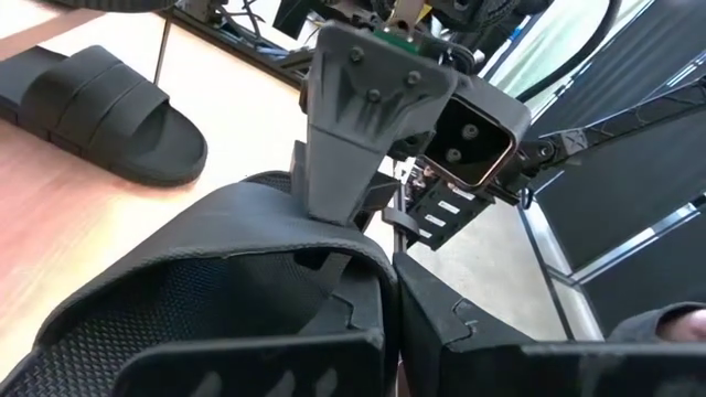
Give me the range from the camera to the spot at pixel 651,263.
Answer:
85.3 in.
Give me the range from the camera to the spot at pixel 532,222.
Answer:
117.2 in.
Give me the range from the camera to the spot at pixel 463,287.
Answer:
74.3 in.
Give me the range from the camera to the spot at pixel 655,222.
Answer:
87.5 in.
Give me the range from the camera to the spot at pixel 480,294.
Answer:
75.5 in.
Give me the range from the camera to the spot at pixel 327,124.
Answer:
4.9 in.
